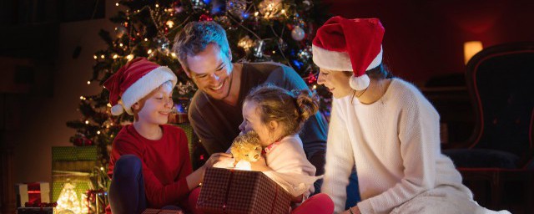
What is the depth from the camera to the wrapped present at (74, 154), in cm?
417.6
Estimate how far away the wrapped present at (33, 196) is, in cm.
405.5
